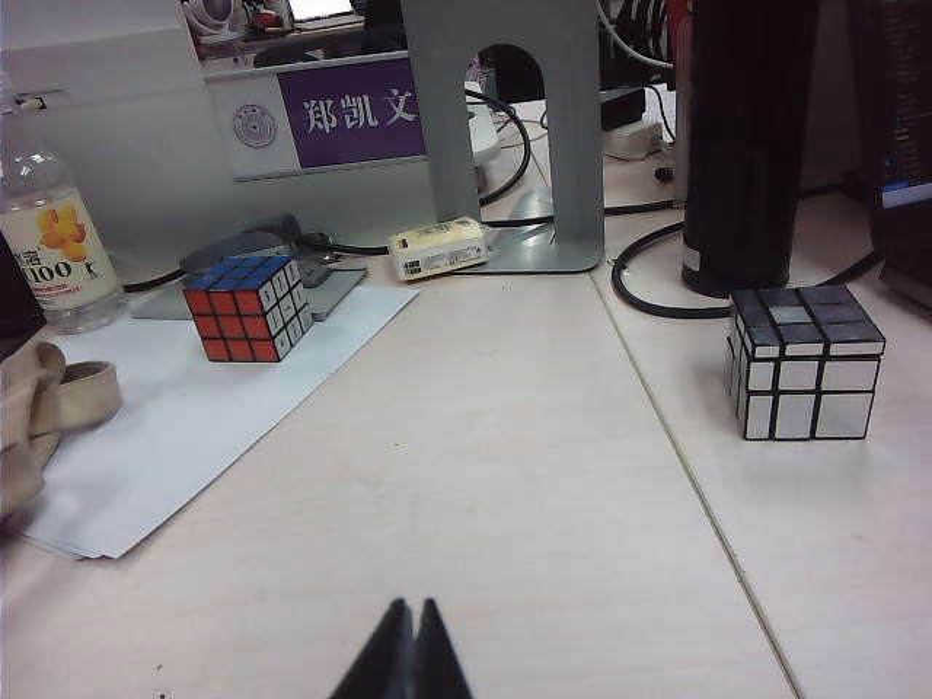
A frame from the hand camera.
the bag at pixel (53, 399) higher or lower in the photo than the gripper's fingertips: higher
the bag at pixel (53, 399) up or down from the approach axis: down
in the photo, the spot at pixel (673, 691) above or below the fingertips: below
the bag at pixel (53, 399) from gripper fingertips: 40 cm
